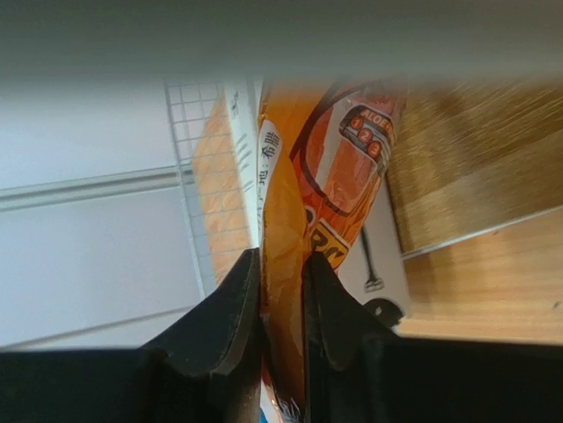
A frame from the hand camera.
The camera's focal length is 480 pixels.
Query: What's the depth of the spot at 87,332 in this frame? Round it.
Result: about 76 centimeters
Query: which of the spot at 453,191 and the spot at 134,320 does the camera see from farther away
Result: the spot at 134,320
Query: please estimate depth for the spot at 59,205
Round it.
Result: about 78 centimeters
Query: What's the camera depth reading for the spot at 206,320? Round it.
Result: about 9 centimeters
Query: is the spot at 64,206 behind the spot at 409,271 depth-wise
Result: yes
